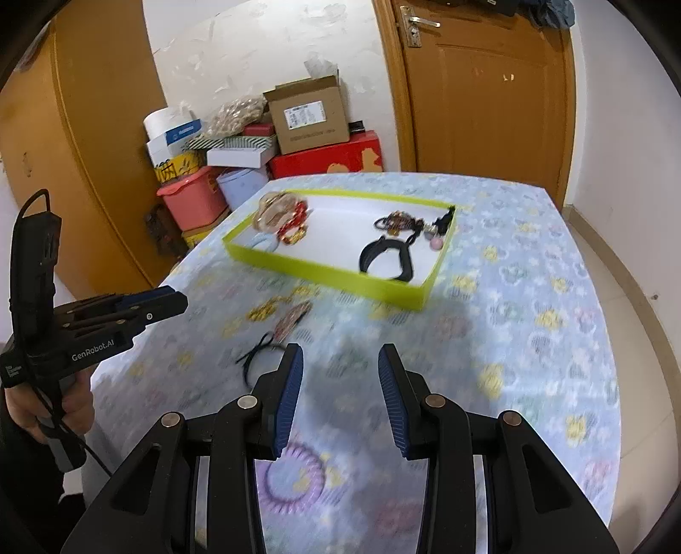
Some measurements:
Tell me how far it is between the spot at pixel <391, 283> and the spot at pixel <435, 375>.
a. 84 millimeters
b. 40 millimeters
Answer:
a
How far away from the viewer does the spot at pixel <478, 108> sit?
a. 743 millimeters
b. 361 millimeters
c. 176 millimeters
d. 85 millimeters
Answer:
a
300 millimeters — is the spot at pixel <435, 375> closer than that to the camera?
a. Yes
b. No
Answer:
a
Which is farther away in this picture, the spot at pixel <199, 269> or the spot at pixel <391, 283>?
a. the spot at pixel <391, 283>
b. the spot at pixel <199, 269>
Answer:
b
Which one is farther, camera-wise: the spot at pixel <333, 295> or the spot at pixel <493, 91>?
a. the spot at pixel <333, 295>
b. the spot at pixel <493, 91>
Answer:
b
